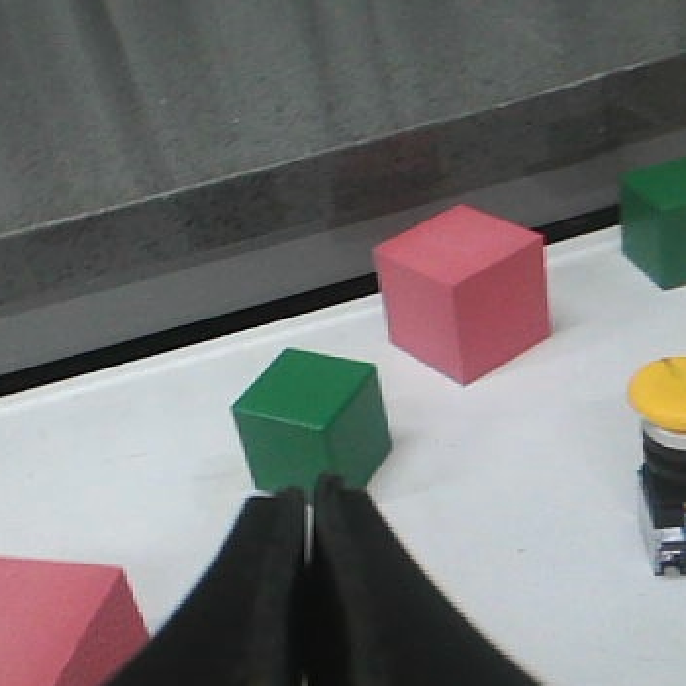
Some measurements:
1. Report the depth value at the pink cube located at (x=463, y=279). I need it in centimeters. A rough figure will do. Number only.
45
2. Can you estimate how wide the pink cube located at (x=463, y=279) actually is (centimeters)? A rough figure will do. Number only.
9
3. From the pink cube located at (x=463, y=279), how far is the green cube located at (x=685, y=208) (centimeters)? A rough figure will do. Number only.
12
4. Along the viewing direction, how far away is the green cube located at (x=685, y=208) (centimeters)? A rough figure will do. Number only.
48
